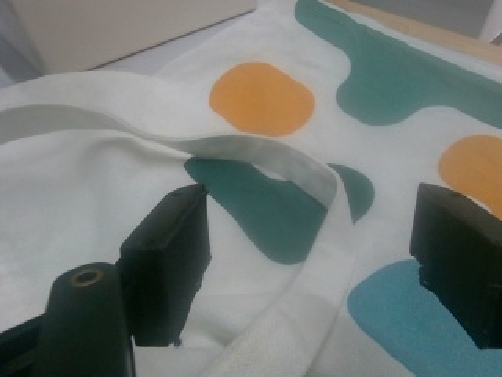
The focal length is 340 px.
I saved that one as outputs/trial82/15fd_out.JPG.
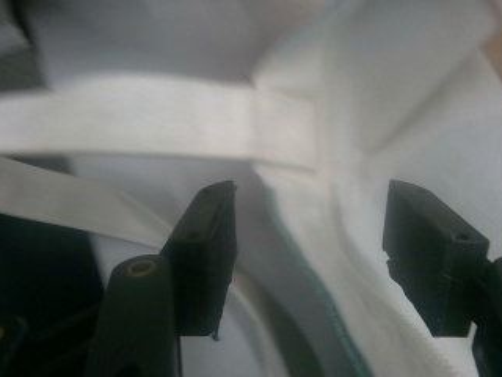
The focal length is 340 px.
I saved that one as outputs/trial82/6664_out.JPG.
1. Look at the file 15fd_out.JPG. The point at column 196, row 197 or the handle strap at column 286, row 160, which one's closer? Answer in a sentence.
Comparing the handle strap at column 286, row 160 with the point at column 196, row 197, the nearer to the camera is the point at column 196, row 197.
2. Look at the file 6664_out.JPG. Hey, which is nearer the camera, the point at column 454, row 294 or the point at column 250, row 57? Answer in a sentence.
In the depth comparison of the point at column 454, row 294 and the point at column 250, row 57, the closer one is the point at column 454, row 294.
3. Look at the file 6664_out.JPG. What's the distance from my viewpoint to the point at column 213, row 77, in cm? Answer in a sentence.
From the lens, the point at column 213, row 77 is about 20.3 centimetres away.
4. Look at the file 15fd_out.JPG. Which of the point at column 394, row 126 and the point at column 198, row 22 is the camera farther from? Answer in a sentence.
Of the point at column 394, row 126 and the point at column 198, row 22, the more remote from the camera is the point at column 198, row 22.
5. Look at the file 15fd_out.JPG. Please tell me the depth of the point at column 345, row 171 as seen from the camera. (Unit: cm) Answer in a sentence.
In camera coordinates, the point at column 345, row 171 has a depth of 22.4 centimetres.
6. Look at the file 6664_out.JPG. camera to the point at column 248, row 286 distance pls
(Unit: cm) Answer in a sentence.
Along the camera's viewing axis, the point at column 248, row 286 is 16.6 centimetres out.
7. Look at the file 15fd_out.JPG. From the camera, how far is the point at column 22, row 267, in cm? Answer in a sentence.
The distance from the camera to the point at column 22, row 267 is 19.9 centimetres.
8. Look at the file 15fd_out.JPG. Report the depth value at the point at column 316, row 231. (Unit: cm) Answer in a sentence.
Measured from the camera, the point at column 316, row 231 is 19.5 centimetres away.
